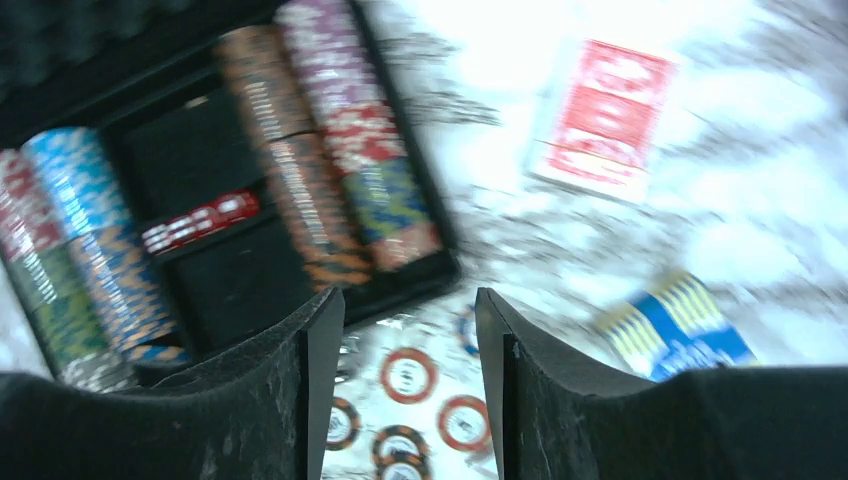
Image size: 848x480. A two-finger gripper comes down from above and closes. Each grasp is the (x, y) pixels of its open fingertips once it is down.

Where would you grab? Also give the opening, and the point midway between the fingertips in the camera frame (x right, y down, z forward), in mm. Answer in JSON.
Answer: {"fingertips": [[538, 102], [668, 137]], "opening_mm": 83, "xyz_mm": [111, -77, 271]}

